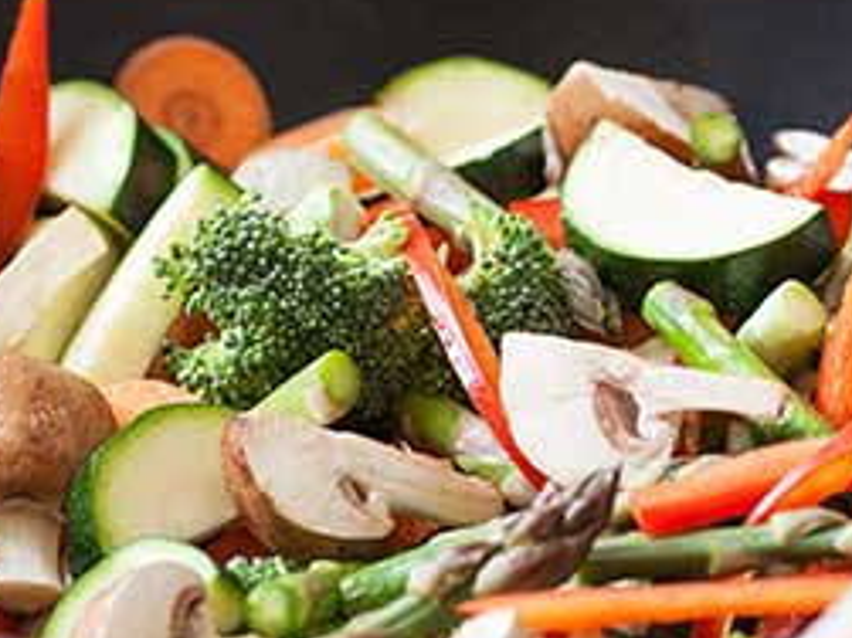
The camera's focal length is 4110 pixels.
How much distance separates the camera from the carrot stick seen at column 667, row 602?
Depth: 63 cm.
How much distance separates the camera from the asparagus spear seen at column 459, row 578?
Depth: 64 cm.
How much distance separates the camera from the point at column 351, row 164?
Depth: 79 cm.
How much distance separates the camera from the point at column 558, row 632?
Depth: 63 cm.
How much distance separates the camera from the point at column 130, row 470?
Depth: 69 cm.
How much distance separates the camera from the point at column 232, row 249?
Depth: 73 cm.
